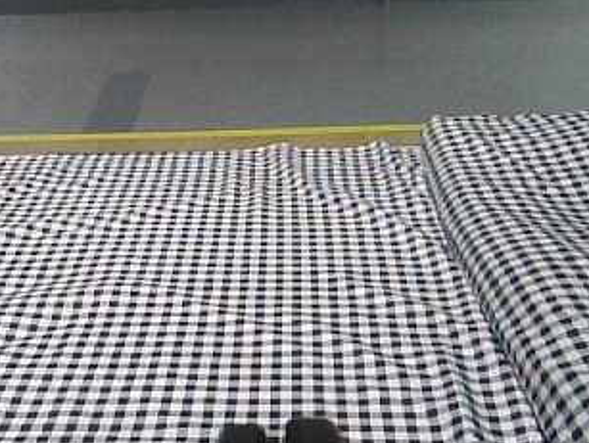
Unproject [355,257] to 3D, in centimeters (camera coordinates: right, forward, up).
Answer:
(7.4, 114.6, -4.5)

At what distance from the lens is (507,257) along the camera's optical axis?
1.016 m

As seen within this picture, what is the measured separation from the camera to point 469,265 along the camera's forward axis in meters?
1.082

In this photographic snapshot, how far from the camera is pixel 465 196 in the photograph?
1.186m

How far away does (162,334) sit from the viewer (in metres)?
0.997

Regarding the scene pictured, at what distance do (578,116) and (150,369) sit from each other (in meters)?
0.759

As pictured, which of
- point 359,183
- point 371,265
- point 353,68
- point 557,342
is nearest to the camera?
point 557,342

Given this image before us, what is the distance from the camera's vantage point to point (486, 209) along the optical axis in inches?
44.71

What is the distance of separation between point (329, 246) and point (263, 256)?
83 mm

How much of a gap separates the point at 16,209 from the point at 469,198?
61.2 centimetres

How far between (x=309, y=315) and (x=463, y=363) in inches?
7.10

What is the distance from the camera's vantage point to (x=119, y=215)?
1281 millimetres

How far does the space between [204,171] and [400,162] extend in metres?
0.295

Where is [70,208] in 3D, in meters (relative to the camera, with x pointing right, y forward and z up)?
(-0.310, 1.308, 0.018)

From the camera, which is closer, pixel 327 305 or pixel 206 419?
pixel 206 419

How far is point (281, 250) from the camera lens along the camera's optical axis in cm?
117.4

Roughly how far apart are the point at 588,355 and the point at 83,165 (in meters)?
0.891

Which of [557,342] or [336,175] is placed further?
[336,175]

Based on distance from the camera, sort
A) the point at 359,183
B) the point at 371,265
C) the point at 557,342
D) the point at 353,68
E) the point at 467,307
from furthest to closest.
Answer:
the point at 353,68 → the point at 359,183 → the point at 371,265 → the point at 467,307 → the point at 557,342

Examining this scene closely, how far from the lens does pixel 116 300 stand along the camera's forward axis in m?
1.065

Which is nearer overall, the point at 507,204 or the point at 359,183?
the point at 507,204

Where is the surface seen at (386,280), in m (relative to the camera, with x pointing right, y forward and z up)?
(0.106, 1.092, -0.069)

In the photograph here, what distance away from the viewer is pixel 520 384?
0.881 m
